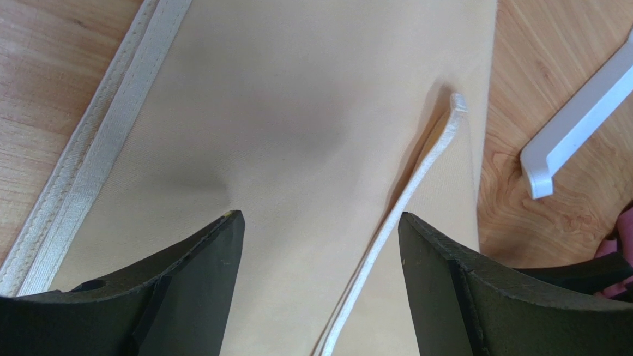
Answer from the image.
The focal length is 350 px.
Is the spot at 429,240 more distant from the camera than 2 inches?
yes
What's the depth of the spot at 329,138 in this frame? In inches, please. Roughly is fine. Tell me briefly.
About 7 inches from the camera.
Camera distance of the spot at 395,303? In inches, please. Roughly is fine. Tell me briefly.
The depth is 10 inches.
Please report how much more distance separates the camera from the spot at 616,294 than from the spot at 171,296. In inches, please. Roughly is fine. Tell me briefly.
Just about 8 inches.
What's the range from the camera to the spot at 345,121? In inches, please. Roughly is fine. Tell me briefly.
I'd estimate 7 inches.
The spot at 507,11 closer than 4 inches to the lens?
no
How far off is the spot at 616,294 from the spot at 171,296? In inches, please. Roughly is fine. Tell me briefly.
Just about 14 inches.
